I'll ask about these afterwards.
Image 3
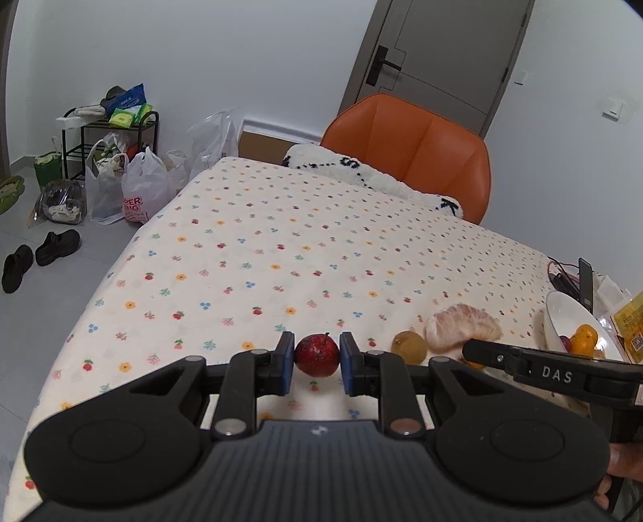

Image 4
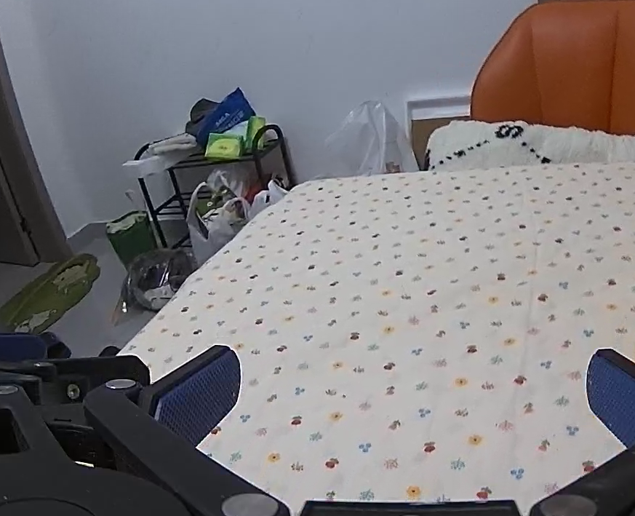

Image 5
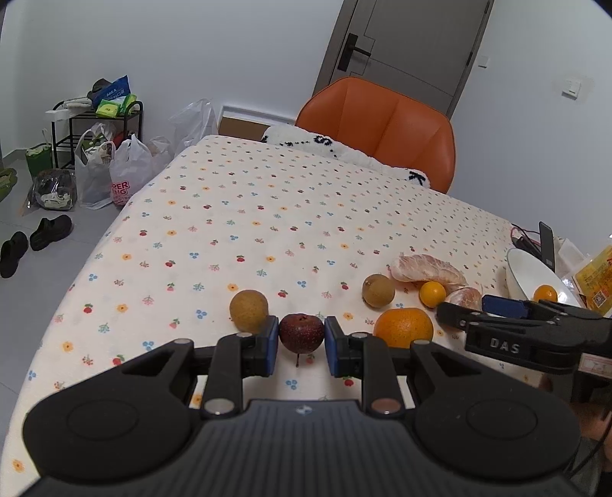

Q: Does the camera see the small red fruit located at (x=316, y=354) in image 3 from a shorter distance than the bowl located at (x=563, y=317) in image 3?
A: yes
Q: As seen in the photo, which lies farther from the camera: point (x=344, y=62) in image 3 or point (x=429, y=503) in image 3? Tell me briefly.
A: Farther: point (x=344, y=62) in image 3
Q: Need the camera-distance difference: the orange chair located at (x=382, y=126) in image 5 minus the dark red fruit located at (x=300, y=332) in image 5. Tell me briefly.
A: Roughly 637 millimeters farther from the camera.
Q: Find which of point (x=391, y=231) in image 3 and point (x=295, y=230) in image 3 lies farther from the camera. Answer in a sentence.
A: Point (x=391, y=231) in image 3 is more distant.
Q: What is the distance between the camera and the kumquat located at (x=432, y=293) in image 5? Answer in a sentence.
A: It's about 238 millimeters away.
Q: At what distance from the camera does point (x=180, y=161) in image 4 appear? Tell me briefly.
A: About 2100 millimeters.
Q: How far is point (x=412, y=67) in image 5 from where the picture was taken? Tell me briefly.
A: Roughly 1333 millimeters from the viewpoint.
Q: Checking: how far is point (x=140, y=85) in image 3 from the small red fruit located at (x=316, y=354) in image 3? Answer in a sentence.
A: My estimate is 1813 millimeters.
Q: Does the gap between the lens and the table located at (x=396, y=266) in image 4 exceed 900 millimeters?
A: no
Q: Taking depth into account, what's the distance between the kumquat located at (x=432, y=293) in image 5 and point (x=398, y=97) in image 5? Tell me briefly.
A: Around 771 millimeters, point to point.
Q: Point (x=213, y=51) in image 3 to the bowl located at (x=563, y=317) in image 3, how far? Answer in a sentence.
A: I get 1768 millimeters.
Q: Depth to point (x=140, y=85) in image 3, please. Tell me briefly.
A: 1214 millimeters.
